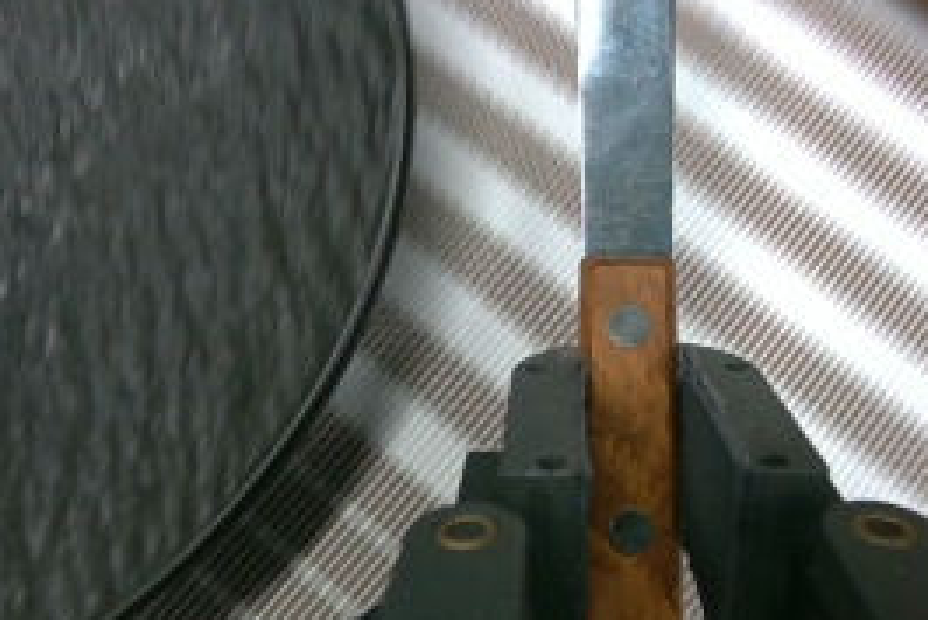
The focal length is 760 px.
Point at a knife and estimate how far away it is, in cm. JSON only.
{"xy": [625, 373], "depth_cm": 9.5}
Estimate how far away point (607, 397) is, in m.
0.10
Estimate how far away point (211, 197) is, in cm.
14.5
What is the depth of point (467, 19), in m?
0.17
